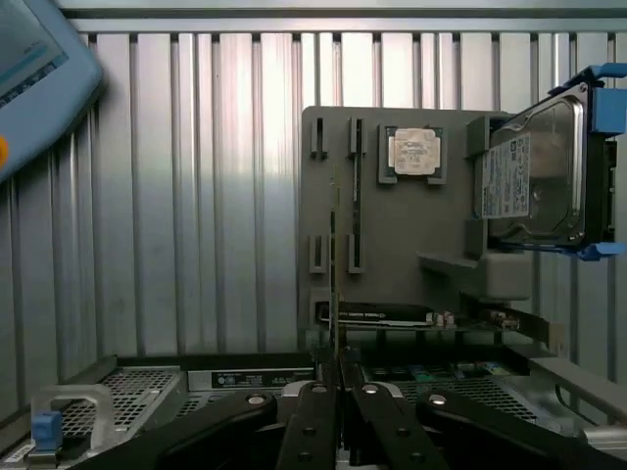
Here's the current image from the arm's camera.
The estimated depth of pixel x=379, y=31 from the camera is 38.0 centimeters.
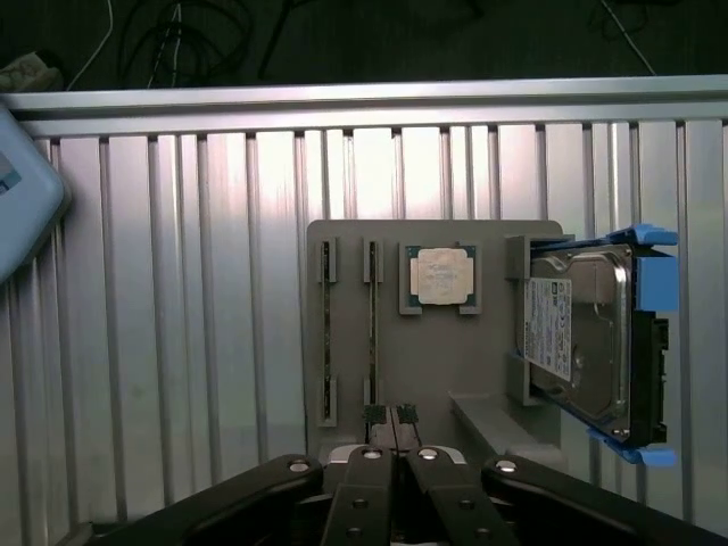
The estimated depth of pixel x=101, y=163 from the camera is 36.5 centimeters.
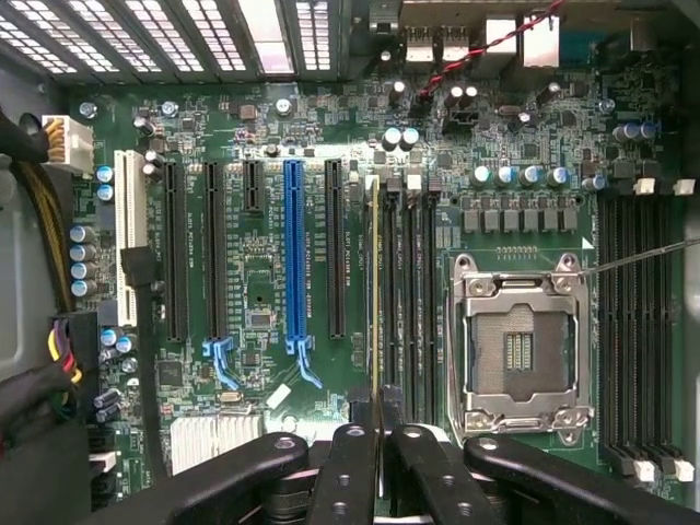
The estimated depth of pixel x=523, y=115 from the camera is 21.5 centimeters.
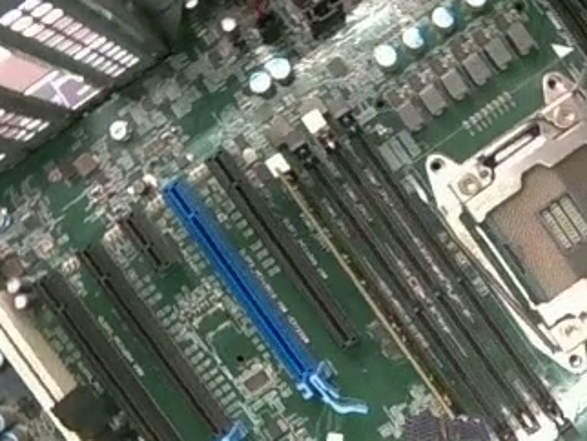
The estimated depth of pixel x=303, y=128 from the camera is 28.0 centimeters.
